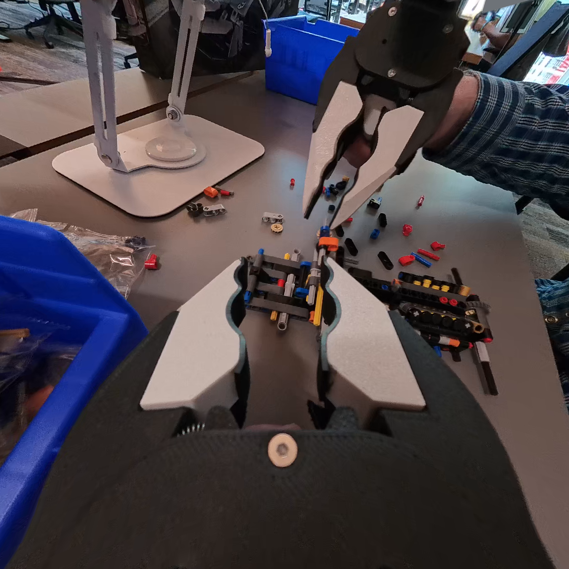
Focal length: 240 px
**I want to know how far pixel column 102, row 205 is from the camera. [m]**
0.248

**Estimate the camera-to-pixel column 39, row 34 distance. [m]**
2.711

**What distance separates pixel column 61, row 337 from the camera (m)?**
0.135

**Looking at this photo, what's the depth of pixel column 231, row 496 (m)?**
0.043

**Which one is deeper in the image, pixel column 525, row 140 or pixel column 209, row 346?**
pixel column 525, row 140

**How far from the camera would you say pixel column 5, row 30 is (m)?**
2.634

